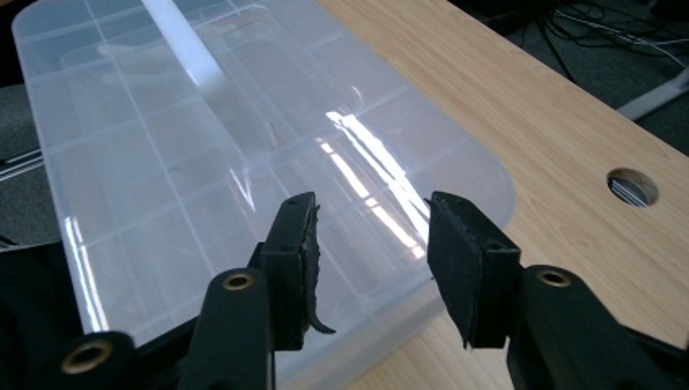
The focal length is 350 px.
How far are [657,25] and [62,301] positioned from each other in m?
2.29

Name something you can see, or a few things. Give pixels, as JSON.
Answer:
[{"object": "box lid", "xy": [202, 163]}]

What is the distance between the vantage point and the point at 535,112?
42.8 cm

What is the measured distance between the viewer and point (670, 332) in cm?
29.0

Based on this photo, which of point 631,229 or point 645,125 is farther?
point 645,125

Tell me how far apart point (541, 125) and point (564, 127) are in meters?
0.03

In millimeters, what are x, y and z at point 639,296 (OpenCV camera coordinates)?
(258, 89, 306)

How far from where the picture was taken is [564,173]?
1.242 feet

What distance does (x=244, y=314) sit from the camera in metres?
0.06

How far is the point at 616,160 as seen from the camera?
1.271 ft

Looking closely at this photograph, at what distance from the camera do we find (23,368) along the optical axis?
28.1 cm

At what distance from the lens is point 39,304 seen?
318 millimetres

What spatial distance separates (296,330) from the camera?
0.07 metres

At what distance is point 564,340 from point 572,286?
0.02 metres

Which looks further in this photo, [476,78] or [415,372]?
[476,78]

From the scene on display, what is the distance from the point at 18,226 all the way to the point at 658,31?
262.2 centimetres

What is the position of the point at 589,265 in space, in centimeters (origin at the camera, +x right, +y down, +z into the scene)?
(22.5, 6.5, 32.2)

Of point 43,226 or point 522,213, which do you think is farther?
point 43,226
